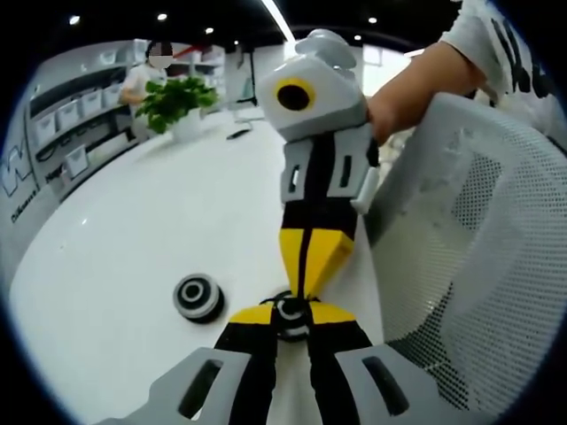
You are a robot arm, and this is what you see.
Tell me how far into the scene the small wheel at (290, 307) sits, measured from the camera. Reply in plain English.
Its depth is about 124 millimetres.

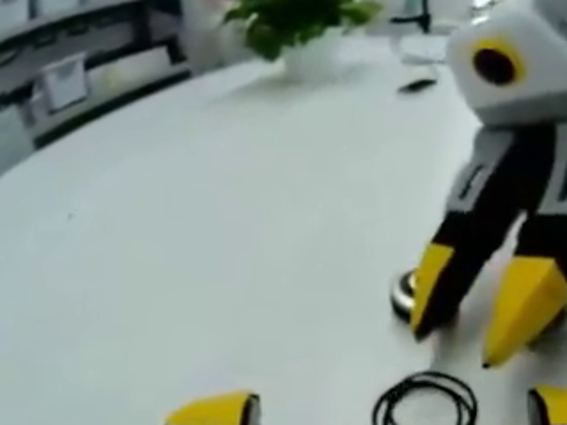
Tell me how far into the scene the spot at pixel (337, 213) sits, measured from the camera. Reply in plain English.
Its depth is about 331 millimetres.

